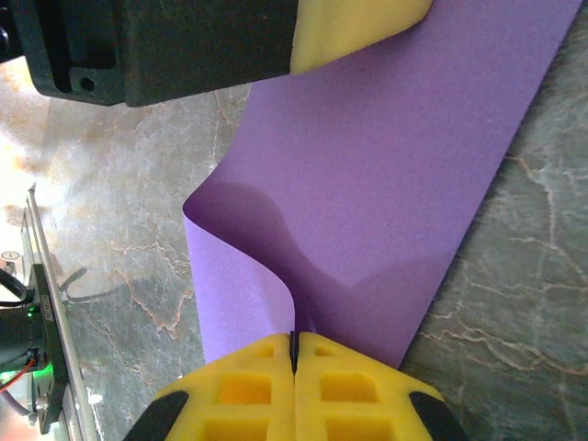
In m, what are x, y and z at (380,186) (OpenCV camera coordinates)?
(0.020, -0.008, 0.086)

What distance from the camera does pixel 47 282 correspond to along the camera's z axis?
40.6cm

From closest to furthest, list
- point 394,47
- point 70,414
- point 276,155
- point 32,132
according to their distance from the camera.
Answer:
point 394,47
point 276,155
point 70,414
point 32,132

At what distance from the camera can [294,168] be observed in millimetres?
108

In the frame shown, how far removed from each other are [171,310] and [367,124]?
0.425 ft

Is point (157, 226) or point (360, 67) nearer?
point (360, 67)

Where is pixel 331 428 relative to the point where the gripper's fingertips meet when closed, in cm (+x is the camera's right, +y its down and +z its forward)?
(0.5, -0.1, -3.5)

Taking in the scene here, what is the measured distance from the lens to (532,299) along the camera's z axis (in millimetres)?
64

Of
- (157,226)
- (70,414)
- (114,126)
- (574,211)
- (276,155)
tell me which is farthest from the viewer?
(70,414)

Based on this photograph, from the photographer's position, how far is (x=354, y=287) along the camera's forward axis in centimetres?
9.0

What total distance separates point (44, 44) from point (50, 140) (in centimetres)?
48.7

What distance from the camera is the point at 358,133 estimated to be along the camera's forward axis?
0.299 ft

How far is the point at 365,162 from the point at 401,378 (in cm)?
4.9

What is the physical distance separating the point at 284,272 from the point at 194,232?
0.057 m

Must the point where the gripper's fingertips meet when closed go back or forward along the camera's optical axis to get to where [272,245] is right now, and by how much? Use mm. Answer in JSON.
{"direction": "forward", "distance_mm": 20}

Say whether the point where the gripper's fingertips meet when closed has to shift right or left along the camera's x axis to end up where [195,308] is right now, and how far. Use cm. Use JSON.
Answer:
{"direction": "left", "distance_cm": 4.4}

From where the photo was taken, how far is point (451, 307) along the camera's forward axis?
75mm

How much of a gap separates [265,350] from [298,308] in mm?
24

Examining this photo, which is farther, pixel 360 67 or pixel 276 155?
pixel 276 155

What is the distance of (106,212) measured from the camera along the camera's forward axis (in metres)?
0.258

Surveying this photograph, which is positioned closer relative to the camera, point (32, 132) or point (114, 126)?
point (114, 126)

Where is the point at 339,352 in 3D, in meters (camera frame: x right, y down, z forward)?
(0.009, 0.030, 0.079)

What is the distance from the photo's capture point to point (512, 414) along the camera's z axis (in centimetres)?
6.5

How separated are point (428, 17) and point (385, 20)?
0.041ft

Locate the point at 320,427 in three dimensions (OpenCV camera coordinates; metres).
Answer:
(0.003, 0.032, 0.055)

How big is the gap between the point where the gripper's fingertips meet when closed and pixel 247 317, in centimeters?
3.1

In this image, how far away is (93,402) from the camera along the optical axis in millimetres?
248
